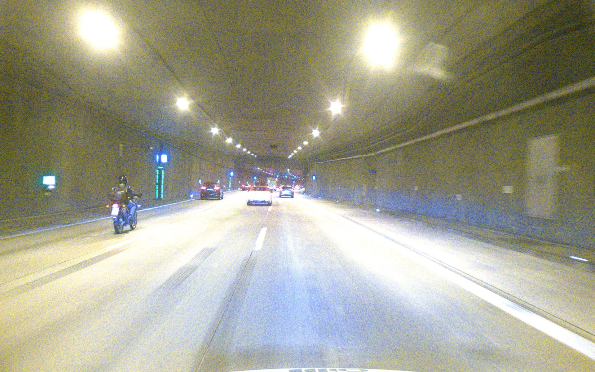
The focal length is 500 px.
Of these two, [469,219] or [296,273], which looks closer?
[296,273]

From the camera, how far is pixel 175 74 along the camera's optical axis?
19.2 m

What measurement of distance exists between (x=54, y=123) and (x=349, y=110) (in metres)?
12.7

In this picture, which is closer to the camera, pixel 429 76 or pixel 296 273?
pixel 296 273

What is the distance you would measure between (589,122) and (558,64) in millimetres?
2107

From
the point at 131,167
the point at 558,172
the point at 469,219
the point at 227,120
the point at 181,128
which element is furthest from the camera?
the point at 181,128

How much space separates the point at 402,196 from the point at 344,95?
29.4 ft

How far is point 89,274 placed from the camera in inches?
340

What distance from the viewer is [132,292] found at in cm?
721

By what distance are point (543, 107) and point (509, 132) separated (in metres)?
1.95

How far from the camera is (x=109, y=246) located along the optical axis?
1237 cm

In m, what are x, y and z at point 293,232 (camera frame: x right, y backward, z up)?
(-0.30, -16.87, -1.60)

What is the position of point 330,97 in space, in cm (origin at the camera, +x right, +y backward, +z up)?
(120, -2153, 352)

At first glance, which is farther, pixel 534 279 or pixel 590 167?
pixel 590 167

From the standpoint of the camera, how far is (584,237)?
11309mm

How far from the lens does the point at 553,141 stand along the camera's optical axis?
12772mm

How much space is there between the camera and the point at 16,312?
6.06 m

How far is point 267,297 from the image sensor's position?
701 centimetres

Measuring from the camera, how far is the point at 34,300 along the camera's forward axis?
22.0 ft

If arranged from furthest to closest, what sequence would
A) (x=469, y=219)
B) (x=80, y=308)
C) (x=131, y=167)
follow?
(x=131, y=167) → (x=469, y=219) → (x=80, y=308)

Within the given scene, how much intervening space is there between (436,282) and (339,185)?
47.6 m

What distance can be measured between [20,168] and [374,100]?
1401 centimetres

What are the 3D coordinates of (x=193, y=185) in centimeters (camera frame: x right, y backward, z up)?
(-1207, -5568, -25)
